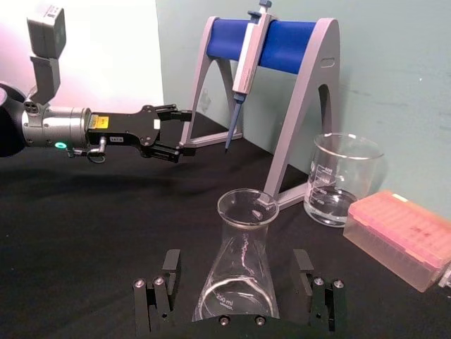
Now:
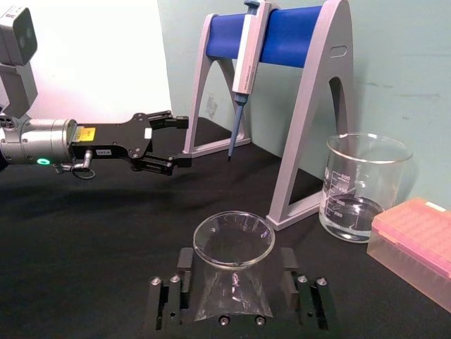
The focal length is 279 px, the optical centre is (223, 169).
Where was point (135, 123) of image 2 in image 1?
[145, 115]
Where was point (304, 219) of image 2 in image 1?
[291, 206]
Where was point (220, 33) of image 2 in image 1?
[221, 35]
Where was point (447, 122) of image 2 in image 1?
[413, 128]
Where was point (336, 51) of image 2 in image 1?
[326, 62]
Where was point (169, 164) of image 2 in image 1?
[176, 153]
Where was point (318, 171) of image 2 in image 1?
[304, 166]
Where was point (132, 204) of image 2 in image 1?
[134, 189]
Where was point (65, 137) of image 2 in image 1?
[83, 124]
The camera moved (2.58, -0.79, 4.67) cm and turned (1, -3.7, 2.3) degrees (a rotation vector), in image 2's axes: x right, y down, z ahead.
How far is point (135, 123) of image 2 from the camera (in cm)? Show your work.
Same point in image 1: (145, 115)
Lens distortion: small
Corrected for the turn = (145, 115) rotated by (-1, 3.7, -2.3) degrees = (162, 124)
Shift in x = 162 - 135 = 27 px
Pixels from centre = 162 - 223 = -61 px
Depth = (focal length × move right - pixels from centre × move ahead) / shift = (279 × 2.58 - (-61) × 4.67) / 27 = (719.82 - (-284.87)) / 27 = 1004.69 / 27 = 37.2 cm
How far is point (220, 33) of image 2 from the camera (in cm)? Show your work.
Same point in image 1: (221, 35)
Lens distortion: small
Corrected for the turn = (221, 35) rotated by (-1, 3.7, -2.3) degrees = (234, 41)
Shift in x = 234 - 220 = 14 px
Pixels from centre = 234 - 223 = 11 px
Depth = (focal length × move right - pixels from centre × move ahead) / shift = (279 × 2.58 - 11 × 4.67) / 14 = (719.82 - 51.37) / 14 = 668.45 / 14 = 47.7 cm
